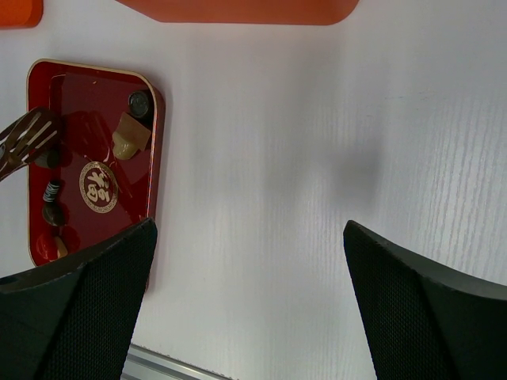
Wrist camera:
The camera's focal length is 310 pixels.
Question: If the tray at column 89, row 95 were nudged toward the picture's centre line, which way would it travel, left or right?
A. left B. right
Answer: B

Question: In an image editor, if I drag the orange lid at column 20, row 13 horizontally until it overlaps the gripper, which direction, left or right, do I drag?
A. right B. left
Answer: A

